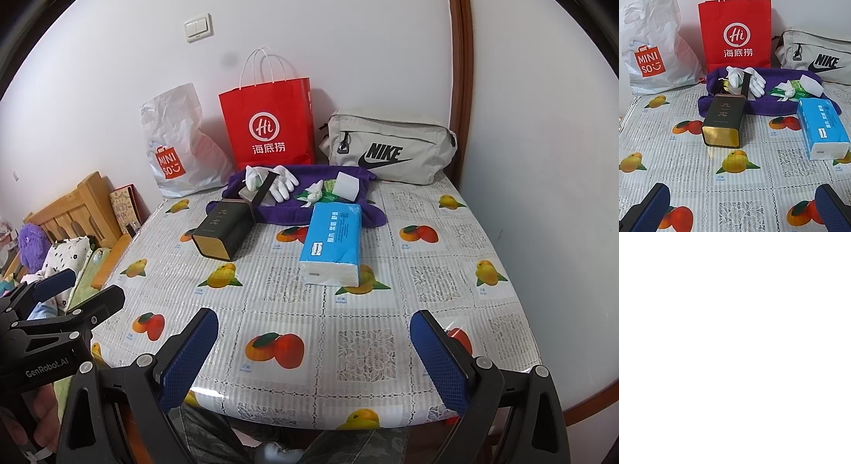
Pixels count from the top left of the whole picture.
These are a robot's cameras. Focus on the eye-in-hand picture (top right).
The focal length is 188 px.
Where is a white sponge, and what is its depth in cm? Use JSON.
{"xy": [811, 84], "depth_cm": 48.8}
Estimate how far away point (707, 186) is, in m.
0.342
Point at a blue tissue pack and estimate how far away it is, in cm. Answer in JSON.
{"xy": [823, 127], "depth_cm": 36.8}
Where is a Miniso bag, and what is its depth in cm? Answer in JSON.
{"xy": [654, 56], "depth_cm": 47.1}
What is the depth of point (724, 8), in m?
0.482
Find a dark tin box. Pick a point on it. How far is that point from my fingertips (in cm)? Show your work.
Where the fingertips would meet: at (742, 182), depth ≈ 13.1 cm
Dark tin box: at (723, 121), depth ≈ 38.2 cm
Ahead = object depth - fingertip depth = 38.2 - 13.1 = 25.1 cm
Right of the fingertips ≈ -4.0 cm
Down from the fingertips ≈ -5.9 cm
Straight-line distance = √(ahead² + right² + down²) = √(25.1² + (-4.0)² + (-5.9)²) = 26.1 cm
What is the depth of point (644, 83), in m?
0.545
